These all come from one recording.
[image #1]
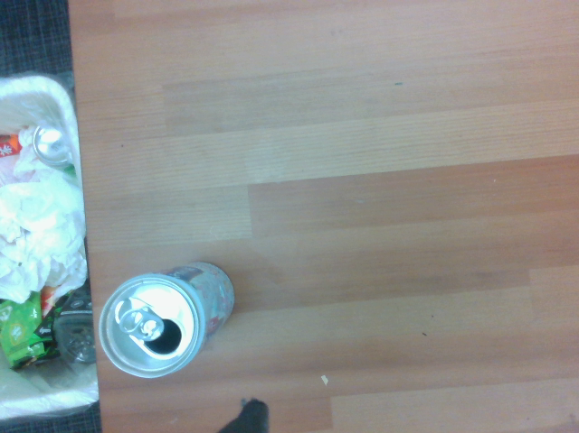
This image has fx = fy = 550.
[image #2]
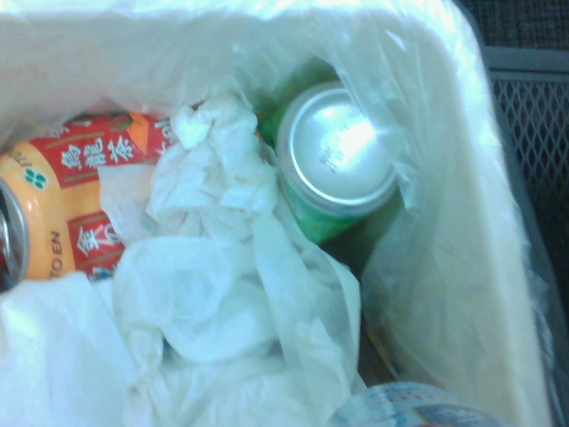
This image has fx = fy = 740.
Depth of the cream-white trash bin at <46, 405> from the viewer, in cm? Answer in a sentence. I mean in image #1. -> From where the picture was taken, the cream-white trash bin at <46, 405> is about 56.6 cm away.
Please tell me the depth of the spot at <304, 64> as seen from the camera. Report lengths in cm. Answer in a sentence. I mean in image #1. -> The spot at <304, 64> lies at roughly 45.0 cm from the camera.
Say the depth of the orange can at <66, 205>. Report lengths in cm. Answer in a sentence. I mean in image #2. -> The orange can at <66, 205> appears at a camera distance of 37.8 cm.
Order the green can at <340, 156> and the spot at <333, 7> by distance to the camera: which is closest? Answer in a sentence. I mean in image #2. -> Of the spot at <333, 7> and the green can at <340, 156>, the one nearer the lens is the spot at <333, 7>.
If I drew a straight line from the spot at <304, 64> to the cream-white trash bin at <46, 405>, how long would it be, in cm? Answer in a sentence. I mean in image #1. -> In the real scene, the spot at <304, 64> and the cream-white trash bin at <46, 405> are separated by 43.0 cm, point to point.
